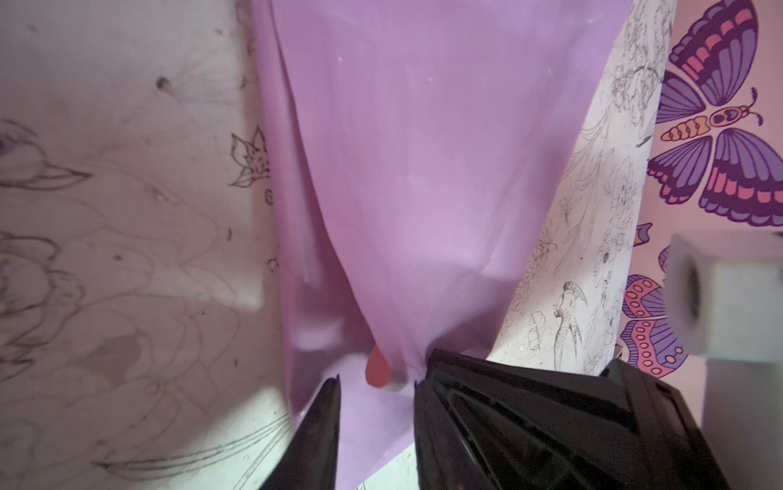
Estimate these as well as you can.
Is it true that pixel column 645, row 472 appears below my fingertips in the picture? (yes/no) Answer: Yes
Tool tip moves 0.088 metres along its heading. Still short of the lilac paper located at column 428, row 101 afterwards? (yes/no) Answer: No
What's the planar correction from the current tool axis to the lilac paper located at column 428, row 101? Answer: Right by 2.0 centimetres, up by 8.5 centimetres
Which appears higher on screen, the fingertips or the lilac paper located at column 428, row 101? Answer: The lilac paper located at column 428, row 101
